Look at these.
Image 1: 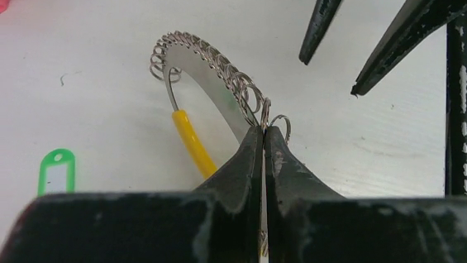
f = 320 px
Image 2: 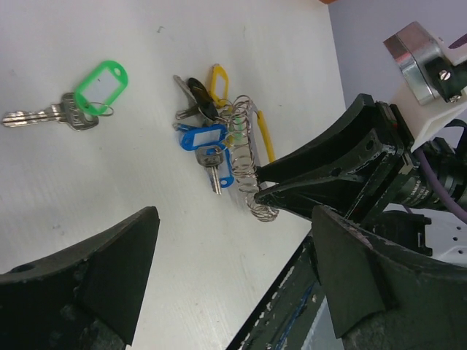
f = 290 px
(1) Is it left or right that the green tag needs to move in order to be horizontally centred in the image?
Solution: right
